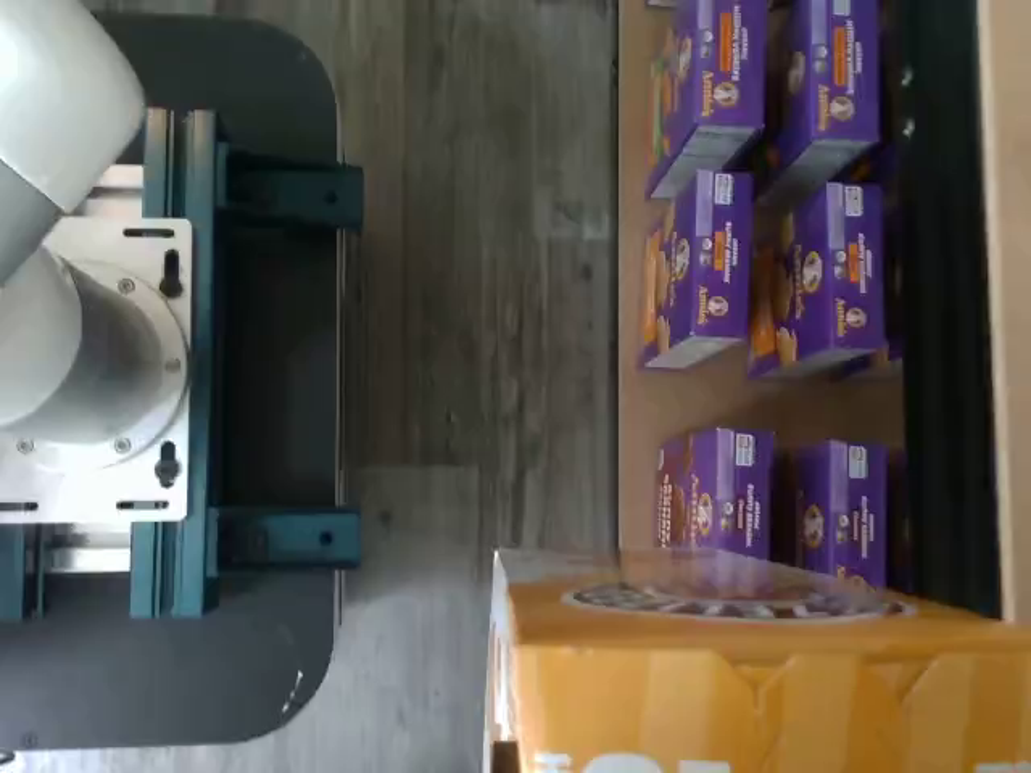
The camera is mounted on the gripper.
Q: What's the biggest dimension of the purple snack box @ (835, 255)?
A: Around 15.2 centimetres
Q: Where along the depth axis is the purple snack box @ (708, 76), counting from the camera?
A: Around 79.3 centimetres
